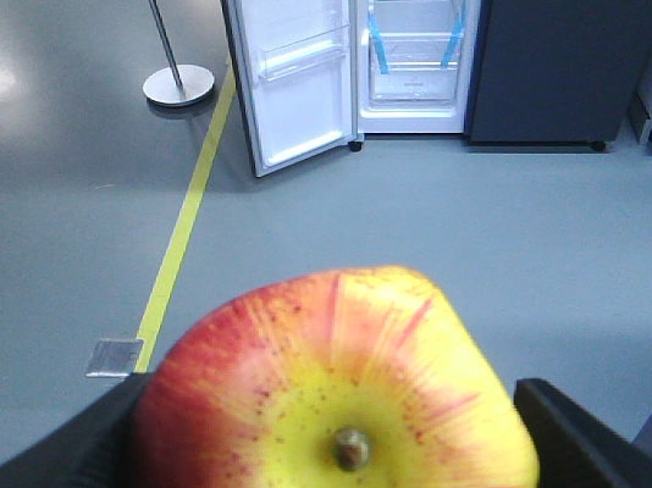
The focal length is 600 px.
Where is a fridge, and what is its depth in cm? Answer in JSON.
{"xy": [335, 68], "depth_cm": 179.3}
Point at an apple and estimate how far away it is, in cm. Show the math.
Location: (330, 433)
Edges: (133, 423), (520, 423)
Apparent size = 520 − 133 = 387 px
True size ≈ 6.5 cm
Depth = focal length × true size / apparent size = 600 × 6.5 / 387 = 10.1 cm
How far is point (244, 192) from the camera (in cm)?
193.7
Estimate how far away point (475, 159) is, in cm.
200.2
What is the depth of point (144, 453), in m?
0.101
